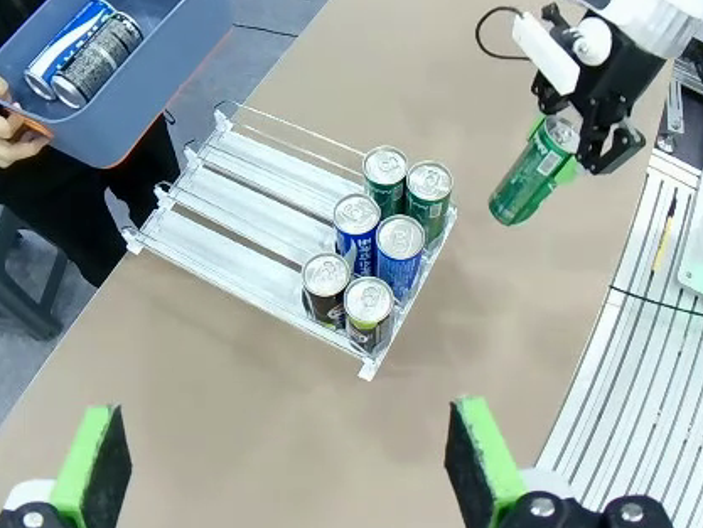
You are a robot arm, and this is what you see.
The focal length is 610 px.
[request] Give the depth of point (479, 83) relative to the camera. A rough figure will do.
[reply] Depth: 90 cm.
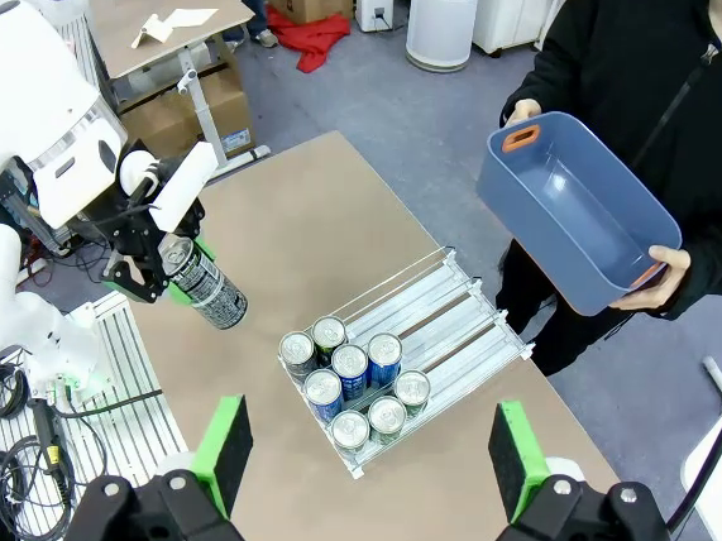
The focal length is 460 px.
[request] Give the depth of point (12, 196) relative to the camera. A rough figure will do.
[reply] Depth: 147 cm.
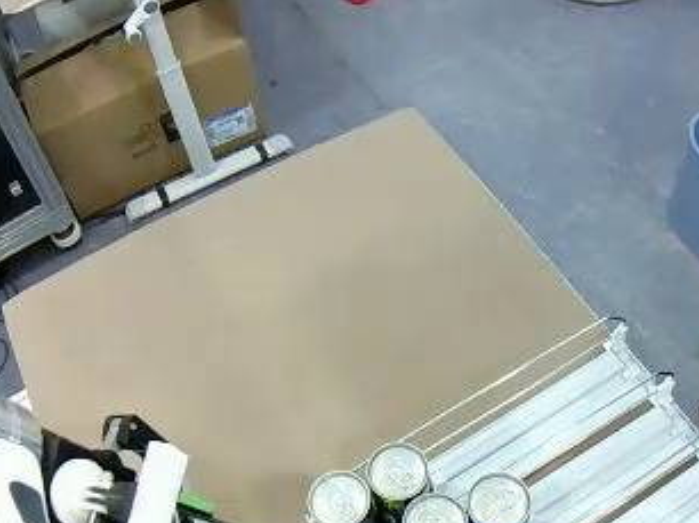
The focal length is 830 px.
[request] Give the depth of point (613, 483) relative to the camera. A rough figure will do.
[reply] Depth: 74 cm.
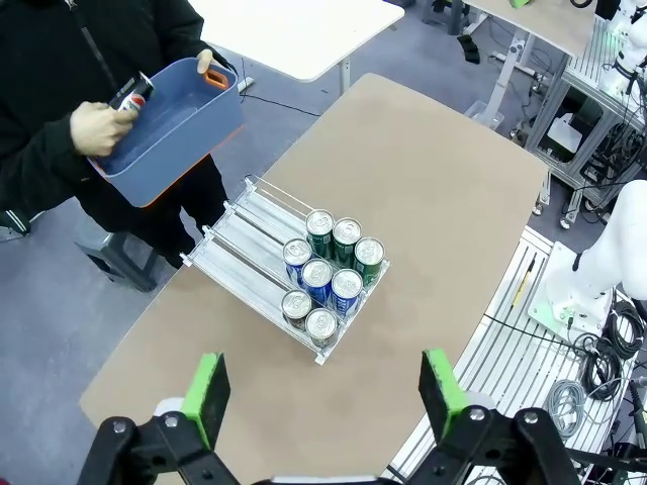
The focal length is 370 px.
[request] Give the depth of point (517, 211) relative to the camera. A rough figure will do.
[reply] Depth: 80 cm.
